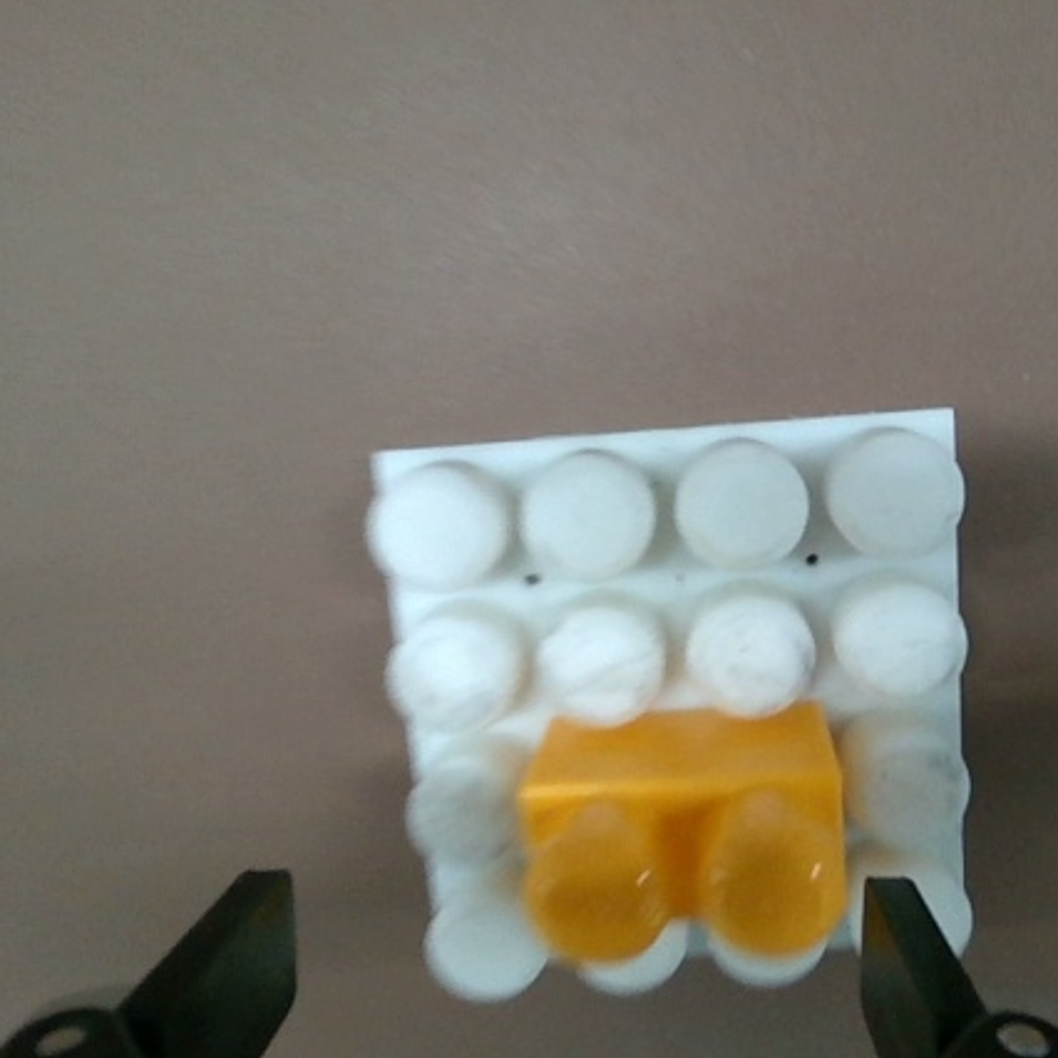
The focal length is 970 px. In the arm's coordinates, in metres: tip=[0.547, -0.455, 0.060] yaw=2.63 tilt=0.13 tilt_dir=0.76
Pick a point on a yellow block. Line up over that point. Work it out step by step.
Yellow block: pixel (686, 833)
Going straight down, the gripper lands at: (587, 871)
Error right in the picture ≈ 0.018 m
Error up in the picture ≈ 0.000 m
Picture right, in the arm's axes = (cos(yaw), sin(yaw)) = (cos(2.63), sin(2.63)) = (-0.872, 0.490)
Picture up, in the arm's axes = (-sin(yaw), cos(yaw)) = (-0.490, -0.872)
Move = error right · picture right + error up · picture up = 0.018 · (-0.872, 0.490) + 0.000 · (-0.490, -0.872) = (-0.016, 0.009) m
Goal = tip + move = (0.547, -0.455) + (-0.016, 0.009) = (0.531, -0.446) m
Length of the move = √((-0.016)² + 0.009²) = 0.018 m
Already lined up (within 0.02 m)? 0.018 < 0.02, so yes
